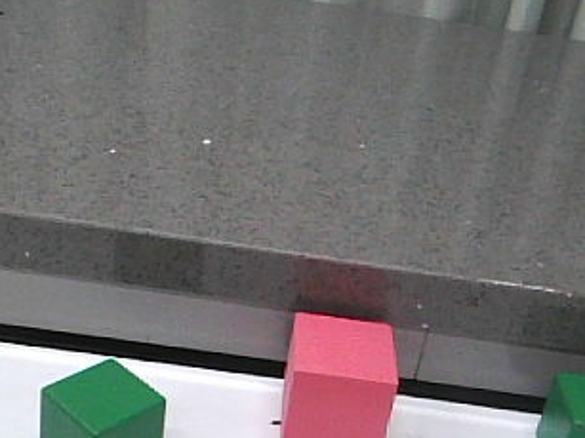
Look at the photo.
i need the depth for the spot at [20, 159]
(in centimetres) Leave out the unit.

62.5

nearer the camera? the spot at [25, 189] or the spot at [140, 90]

spot at [25, 189]

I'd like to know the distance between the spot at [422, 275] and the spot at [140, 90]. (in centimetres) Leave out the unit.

32.3

